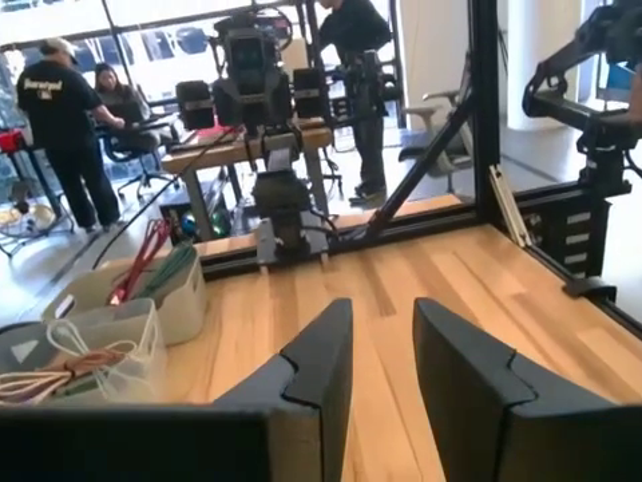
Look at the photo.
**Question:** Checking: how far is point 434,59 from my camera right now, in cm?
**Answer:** 397.3 centimetres

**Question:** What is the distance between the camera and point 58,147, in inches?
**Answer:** 136.9 inches

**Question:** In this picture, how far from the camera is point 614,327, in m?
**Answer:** 0.465 metres

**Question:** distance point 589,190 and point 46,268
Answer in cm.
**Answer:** 354.1 centimetres

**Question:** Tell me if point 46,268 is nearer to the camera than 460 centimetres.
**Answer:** Yep

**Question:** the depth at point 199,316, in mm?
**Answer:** 625 millimetres

